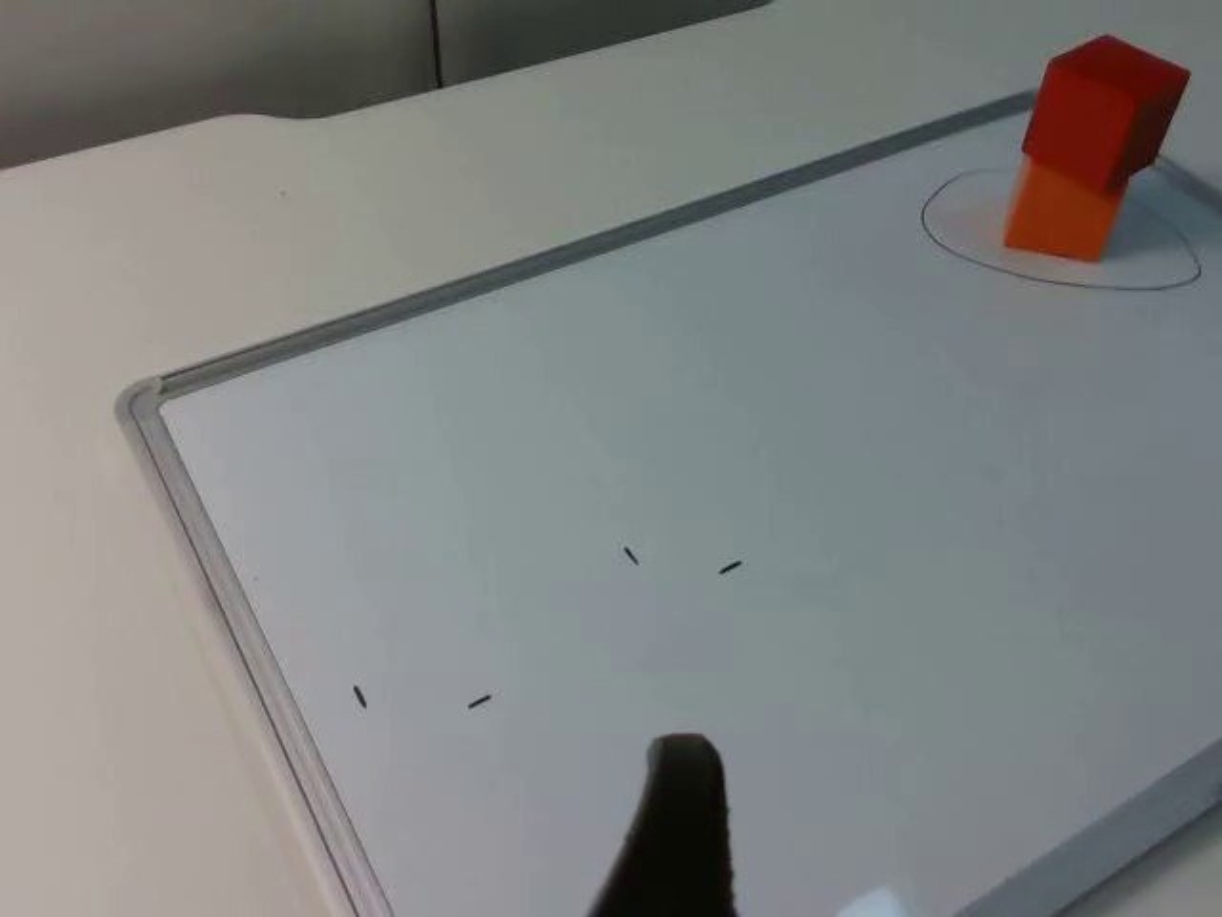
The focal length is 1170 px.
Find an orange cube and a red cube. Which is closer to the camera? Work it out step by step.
Orange cube: pixel (1062, 218), depth ≈ 62.1 cm
Red cube: pixel (1110, 96), depth ≈ 56.3 cm
Comparison: 56.3 < 62.1
Closer to the camera: red cube
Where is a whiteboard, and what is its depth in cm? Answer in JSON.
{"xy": [472, 505], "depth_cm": 50.9}
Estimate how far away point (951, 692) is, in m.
0.451
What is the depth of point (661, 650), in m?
0.460
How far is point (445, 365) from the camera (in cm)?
57.0
